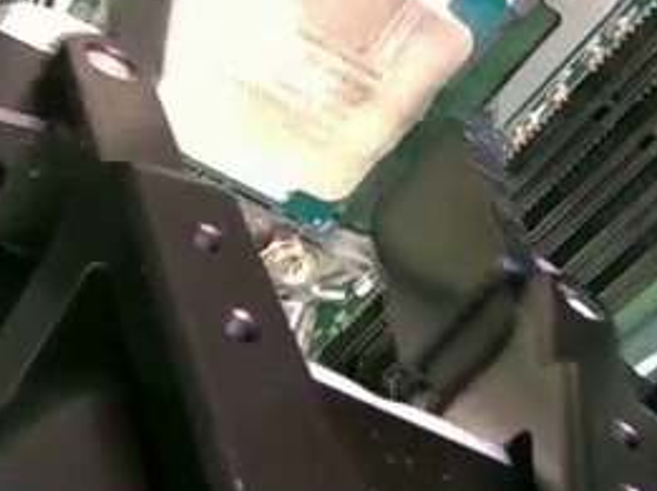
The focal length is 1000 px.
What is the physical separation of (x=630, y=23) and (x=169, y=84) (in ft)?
0.237

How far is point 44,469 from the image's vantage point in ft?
0.216

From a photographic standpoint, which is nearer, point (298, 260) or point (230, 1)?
point (230, 1)

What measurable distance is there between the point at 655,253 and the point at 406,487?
0.386ft

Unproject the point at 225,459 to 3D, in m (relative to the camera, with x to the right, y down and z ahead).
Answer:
(-0.007, 0.014, 0.067)

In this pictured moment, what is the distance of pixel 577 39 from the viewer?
15.8 centimetres

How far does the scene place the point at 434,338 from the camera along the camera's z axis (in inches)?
4.88

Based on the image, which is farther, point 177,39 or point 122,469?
point 177,39

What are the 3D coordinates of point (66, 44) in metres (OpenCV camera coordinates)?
(-0.029, -0.023, 0.109)

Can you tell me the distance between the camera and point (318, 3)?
14.3 cm

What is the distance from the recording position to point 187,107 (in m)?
0.154

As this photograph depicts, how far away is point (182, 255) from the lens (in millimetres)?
82

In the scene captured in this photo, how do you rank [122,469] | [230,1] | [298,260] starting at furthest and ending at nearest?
[298,260] > [230,1] > [122,469]

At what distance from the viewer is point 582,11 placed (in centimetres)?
15.4

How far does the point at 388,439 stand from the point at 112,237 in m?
0.029

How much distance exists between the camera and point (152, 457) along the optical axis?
0.072 meters

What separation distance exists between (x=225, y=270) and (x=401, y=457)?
0.022 meters

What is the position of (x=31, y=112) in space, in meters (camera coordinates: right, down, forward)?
(-0.031, -0.014, 0.102)

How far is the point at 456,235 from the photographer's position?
0.434 ft

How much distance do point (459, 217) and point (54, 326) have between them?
0.061 meters

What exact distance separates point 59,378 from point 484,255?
0.065m

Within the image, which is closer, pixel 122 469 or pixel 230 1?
pixel 122 469

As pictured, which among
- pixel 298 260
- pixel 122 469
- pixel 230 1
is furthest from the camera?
pixel 298 260
